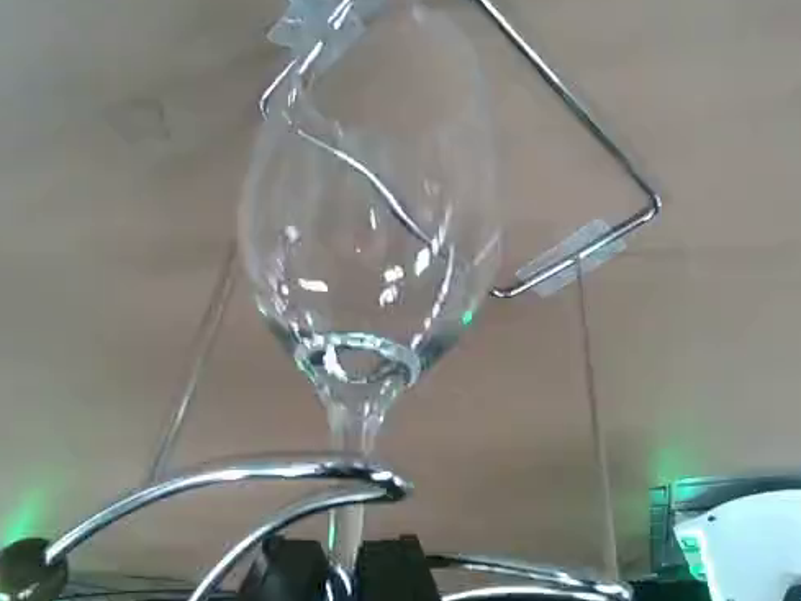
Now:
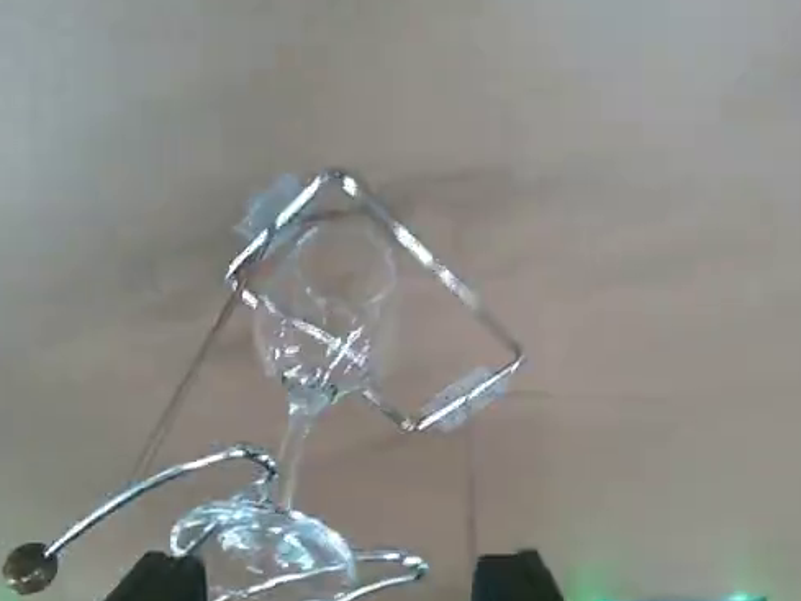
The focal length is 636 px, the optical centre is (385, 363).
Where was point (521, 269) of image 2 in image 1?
[678, 77]
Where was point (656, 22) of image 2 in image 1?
out of view
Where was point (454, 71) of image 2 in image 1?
out of view
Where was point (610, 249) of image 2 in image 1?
out of view
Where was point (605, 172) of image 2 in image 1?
out of view
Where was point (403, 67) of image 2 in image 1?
out of view
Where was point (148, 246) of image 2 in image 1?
[151, 71]
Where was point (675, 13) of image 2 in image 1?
out of view
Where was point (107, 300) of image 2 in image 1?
[105, 153]
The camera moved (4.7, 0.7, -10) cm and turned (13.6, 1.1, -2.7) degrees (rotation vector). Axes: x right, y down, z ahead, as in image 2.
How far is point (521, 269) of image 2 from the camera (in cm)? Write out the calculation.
Match in image 1: (678, 77)
Lens distortion: small
Corrected for the turn = (678, 77) rotated by (-13.6, -1.1, 2.7) degrees = (652, 258)
Disparity in x = 652 - 521 = 131 px
Pixels from centre = 652 - 385 = 267 px
Depth = (focal length × move right - pixels from centre × move ahead) / disparity = (636 × 4.7 - 267 × (-10)) / 131 = (2989.2 - (-2670)) / 131 = 5659.2 / 131 = 43.2 cm
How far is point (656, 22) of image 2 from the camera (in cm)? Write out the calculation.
Match in image 1: out of view, so can't triangulate
Estimated depth ≈ 32.9 cm
